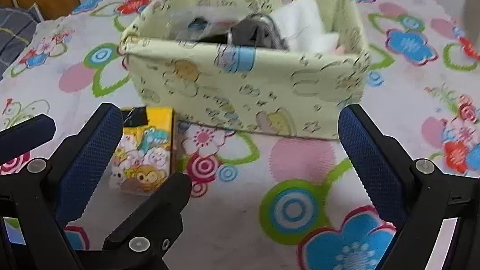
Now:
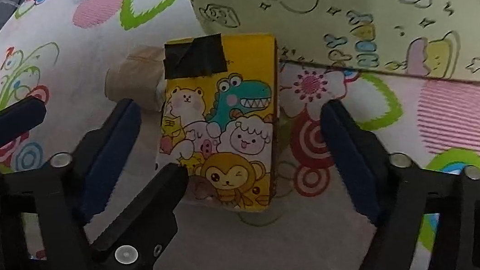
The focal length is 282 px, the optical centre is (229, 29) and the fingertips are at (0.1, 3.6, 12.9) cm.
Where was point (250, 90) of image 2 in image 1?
[159, 134]
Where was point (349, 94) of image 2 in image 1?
[226, 143]
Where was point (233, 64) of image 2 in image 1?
[151, 121]
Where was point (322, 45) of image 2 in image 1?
[206, 114]
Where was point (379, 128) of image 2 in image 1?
[242, 164]
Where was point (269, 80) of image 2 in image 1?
[168, 129]
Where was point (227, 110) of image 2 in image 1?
[147, 144]
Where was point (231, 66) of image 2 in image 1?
[150, 122]
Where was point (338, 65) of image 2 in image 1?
[220, 126]
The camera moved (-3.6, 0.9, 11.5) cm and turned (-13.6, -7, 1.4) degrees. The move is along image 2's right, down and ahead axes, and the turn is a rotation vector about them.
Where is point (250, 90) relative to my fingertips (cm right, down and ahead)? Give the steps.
Same point in image 1: (159, 134)
Lens distortion: too large to triangulate
Depth by eye ≈ 11.0 cm
Right of the camera = (x - centre x) · depth / focal length = (250 - 229) · 11.0 / 282 = 0.8 cm
Down from the camera = (y - centre y) · depth / focal length = (90 - 29) · 11.0 / 282 = 2.4 cm
From the fingertips = (right, down, depth) - fingertips = (0.8, 2.4, 11.0) - (0.1, 3.6, 12.9) = (0.7, -1.2, -1.9) cm
Between the fingers? maybe
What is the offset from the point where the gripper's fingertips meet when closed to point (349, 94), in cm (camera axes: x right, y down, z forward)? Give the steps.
Same point in image 1: (226, 143)
Lens distortion: too large to triangulate
Depth by eye ≈ 14.1 cm
Right of the camera ≈ 6.5 cm
Down from the camera ≈ 3.6 cm
From the fingertips = (right, down, depth) - fingertips = (6.5, 3.6, 14.1) - (0.1, 3.6, 12.9) = (6.4, 0.0, 1.2) cm
Between the fingers? no
